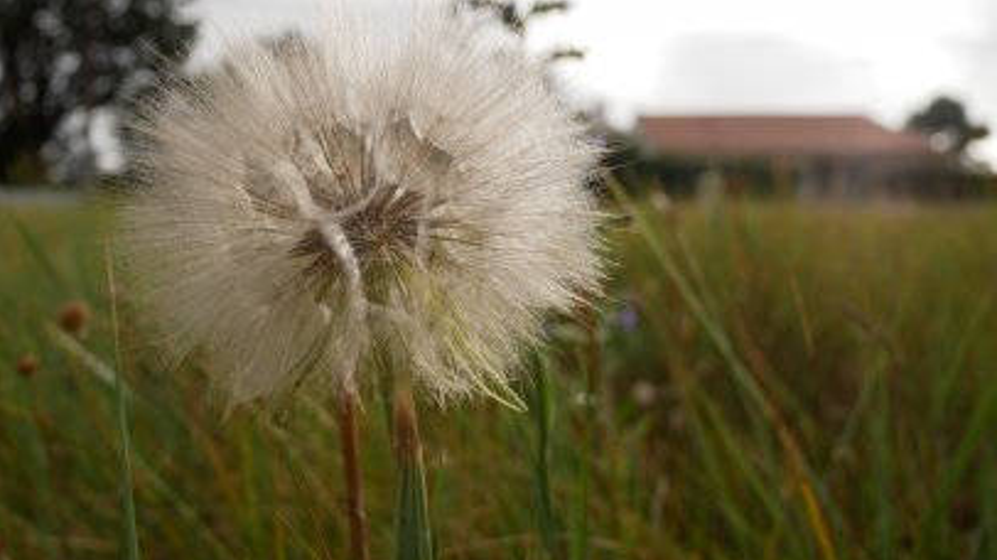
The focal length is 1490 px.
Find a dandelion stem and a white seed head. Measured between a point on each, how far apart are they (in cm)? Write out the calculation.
Dandelion stem: at (357, 512), depth ≈ 25.5 cm
White seed head: at (359, 212), depth ≈ 25.7 cm
Offset across the image ≈ 5.1 cm
Depth offset = 25.7 − 25.5 = 0.2 cm
Total distance = √(offset across the image² + depth offset²) = √(5.1² + 0.2²) = 5.1 cm
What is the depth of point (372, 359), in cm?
25.6
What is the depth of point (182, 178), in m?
0.26
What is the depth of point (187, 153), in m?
0.26
